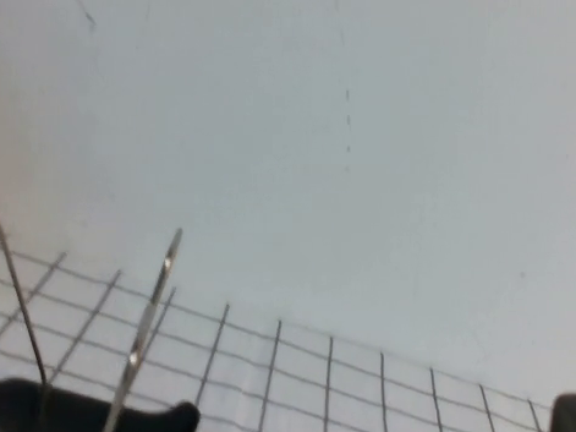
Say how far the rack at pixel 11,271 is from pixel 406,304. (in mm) 329 millimetres
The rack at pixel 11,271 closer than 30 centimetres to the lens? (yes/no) No
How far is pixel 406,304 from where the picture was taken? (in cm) 64.9 centimetres
